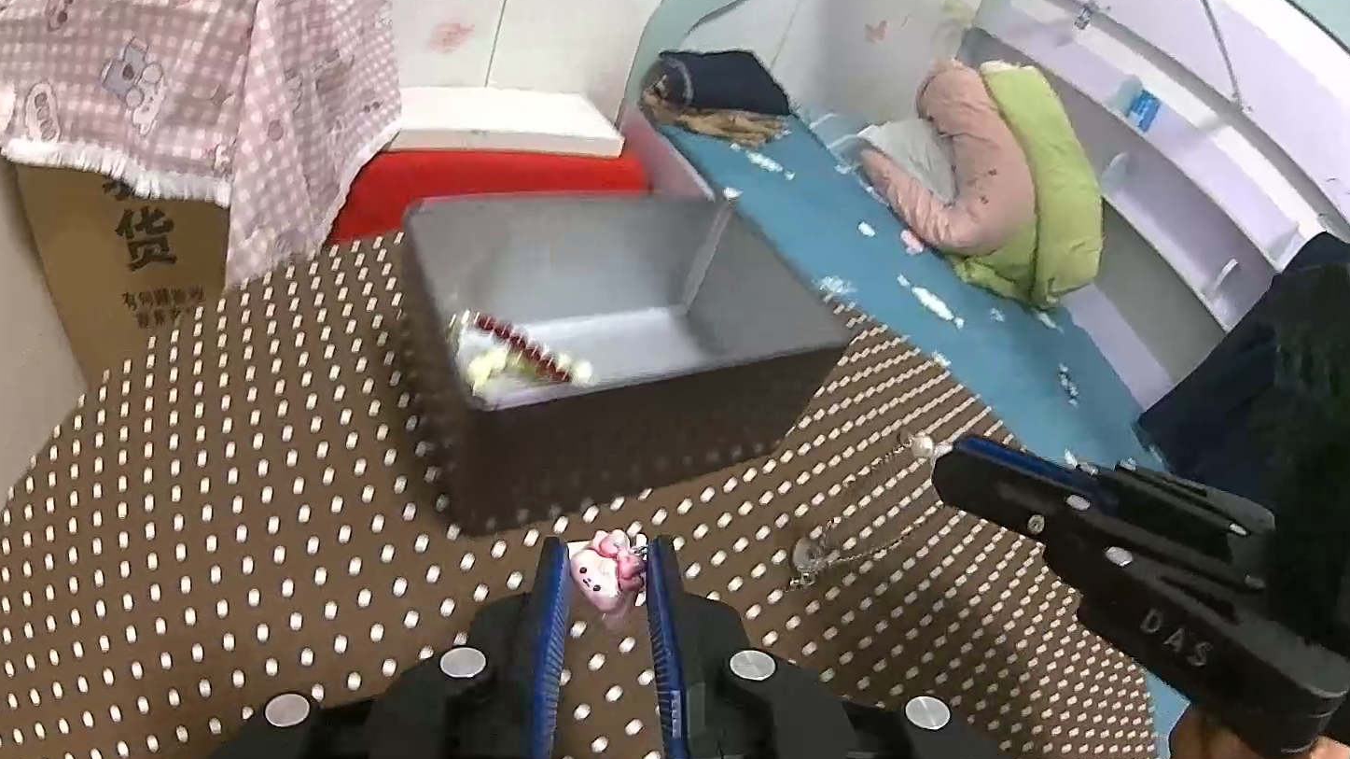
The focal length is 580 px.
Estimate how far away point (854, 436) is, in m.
0.270
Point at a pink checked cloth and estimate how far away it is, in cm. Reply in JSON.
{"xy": [217, 56], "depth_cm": 43.9}
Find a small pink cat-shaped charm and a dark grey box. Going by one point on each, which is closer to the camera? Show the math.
Small pink cat-shaped charm: at (606, 566), depth: about 13.4 cm
Dark grey box: at (704, 338), depth: about 28.4 cm
Compare the depths: 13.4 < 28.4
Answer: small pink cat-shaped charm
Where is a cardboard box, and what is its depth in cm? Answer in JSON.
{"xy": [130, 262], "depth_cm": 61.6}
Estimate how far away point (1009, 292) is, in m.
1.232
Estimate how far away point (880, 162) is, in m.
1.349
